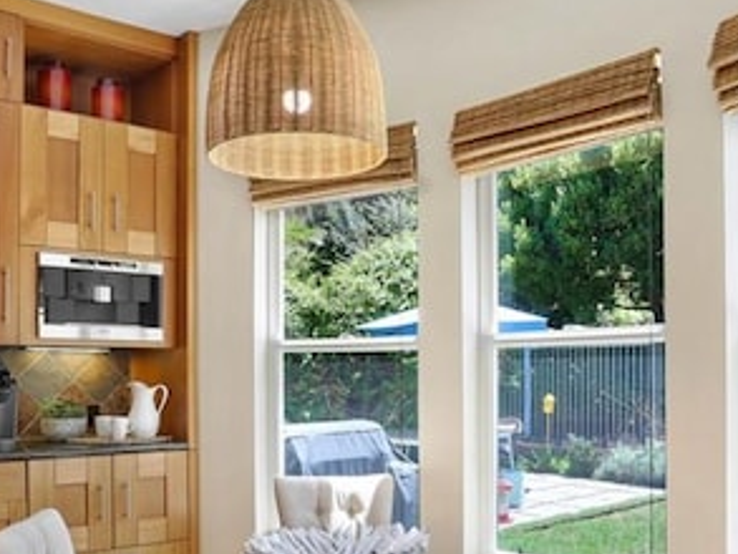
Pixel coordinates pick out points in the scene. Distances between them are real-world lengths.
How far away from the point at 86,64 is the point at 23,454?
1966mm

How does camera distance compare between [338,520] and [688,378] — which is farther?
[338,520]

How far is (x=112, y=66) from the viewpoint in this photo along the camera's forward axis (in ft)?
13.4

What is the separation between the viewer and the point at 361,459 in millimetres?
3354

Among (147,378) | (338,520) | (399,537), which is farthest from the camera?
(147,378)

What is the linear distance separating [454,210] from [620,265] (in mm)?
671

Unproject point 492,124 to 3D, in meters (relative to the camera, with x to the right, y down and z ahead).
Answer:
(0.43, -0.53, 2.90)

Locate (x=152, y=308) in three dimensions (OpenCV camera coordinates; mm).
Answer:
(-1036, 161, 3767)

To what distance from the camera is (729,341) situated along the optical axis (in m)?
2.26

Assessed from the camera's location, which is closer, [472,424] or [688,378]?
[688,378]

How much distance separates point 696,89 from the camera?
2.41 m

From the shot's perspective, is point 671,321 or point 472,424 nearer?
point 671,321

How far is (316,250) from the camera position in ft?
11.8

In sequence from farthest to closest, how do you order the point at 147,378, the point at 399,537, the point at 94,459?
the point at 147,378 → the point at 94,459 → the point at 399,537

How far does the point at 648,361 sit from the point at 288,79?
58.5 inches

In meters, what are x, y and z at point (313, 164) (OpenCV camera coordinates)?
(-0.16, -0.30, 2.25)

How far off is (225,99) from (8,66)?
1987 millimetres

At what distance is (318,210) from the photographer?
3594mm

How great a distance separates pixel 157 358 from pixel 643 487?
2432mm

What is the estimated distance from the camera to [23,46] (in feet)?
11.7

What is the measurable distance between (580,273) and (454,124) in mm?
737

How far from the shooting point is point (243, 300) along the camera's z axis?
144 inches

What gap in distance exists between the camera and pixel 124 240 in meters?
3.67
